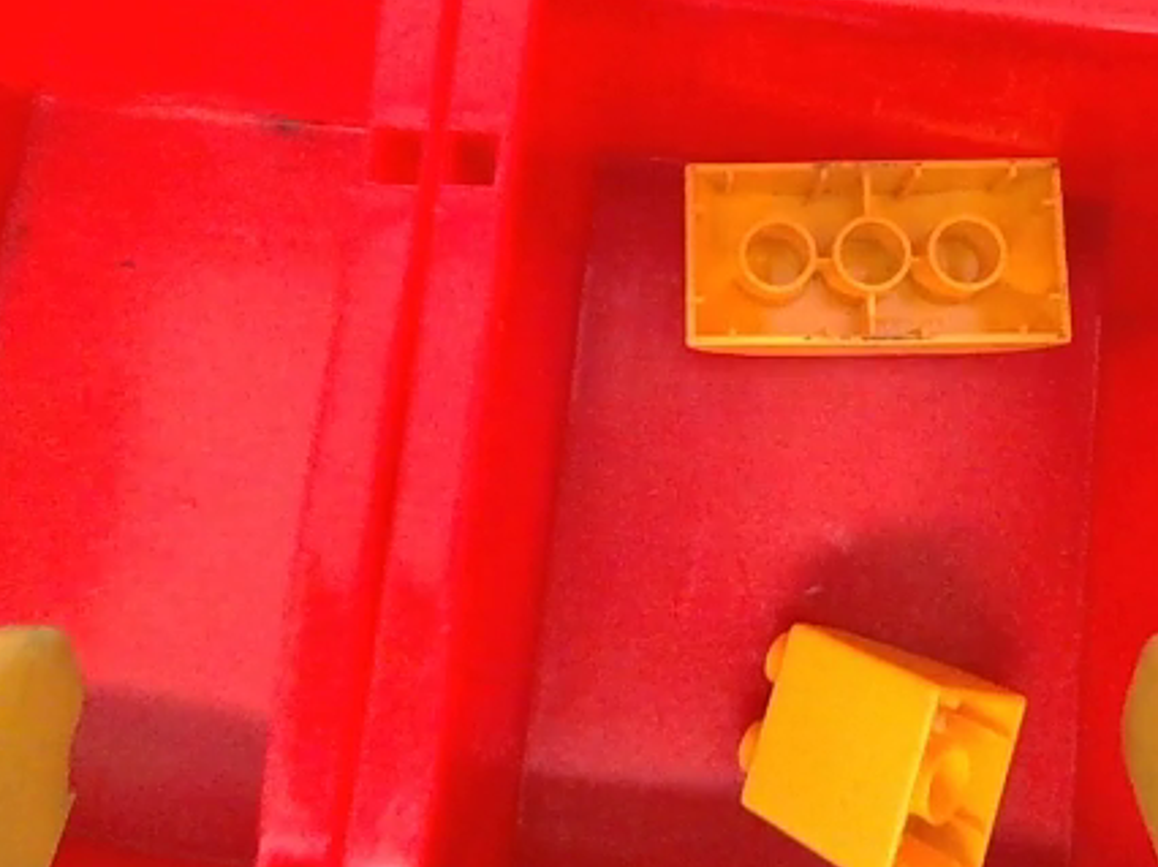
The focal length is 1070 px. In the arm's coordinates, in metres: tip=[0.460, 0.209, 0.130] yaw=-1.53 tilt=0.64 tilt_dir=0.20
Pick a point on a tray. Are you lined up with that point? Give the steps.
Tray: at (920, 9)
Spot straight below the gripper: (674, 575)
Gap right in the picture ≈ 0.035 m
Gap up in the picture ≈ 0.076 m
Picture right, in the arm's axes = (cos(yaw), sin(yaw)) = (cos(-1.53), sin(-1.53)) = (0.041, -0.999)
Picture up, in the arm's axes = (-sin(yaw), cos(yaw)) = (0.999, 0.041)
Move = gap right × picture right + gap up × picture up = 0.035 × (0.041, -0.999) + 0.076 × (0.999, 0.041) = (0.077, -0.032) m
New position = tip + move = (0.460, 0.209) + (0.077, -0.032) = (0.537, 0.177) m
Distance to move = √(0.077² + (-0.032)²) = 0.083 m
Lined up (within 0.02 m)? 0.083 ≥ 0.02, so no
